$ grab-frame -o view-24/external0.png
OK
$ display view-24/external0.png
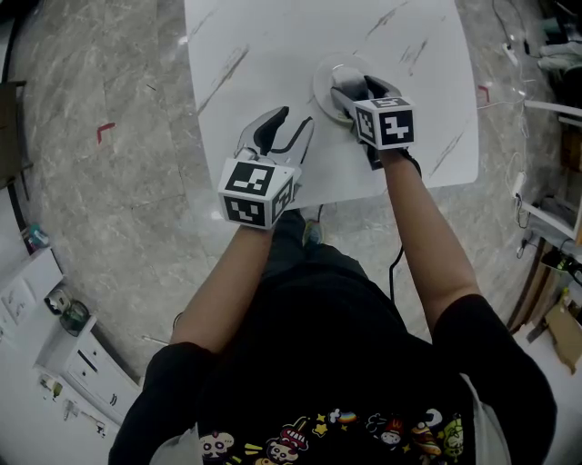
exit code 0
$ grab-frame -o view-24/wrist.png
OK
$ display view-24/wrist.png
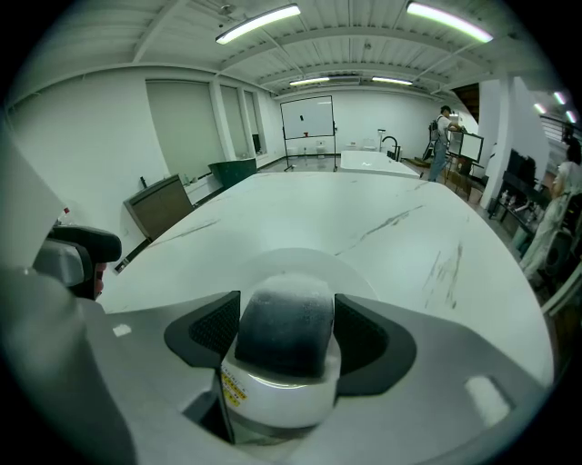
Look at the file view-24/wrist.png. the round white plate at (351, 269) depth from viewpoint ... 14 centimeters.
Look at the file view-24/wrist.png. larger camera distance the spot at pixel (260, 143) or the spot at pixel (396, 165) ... The spot at pixel (260, 143).
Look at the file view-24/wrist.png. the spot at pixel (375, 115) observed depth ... 331 centimeters.
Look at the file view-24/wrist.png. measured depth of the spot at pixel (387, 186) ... 31 centimeters.
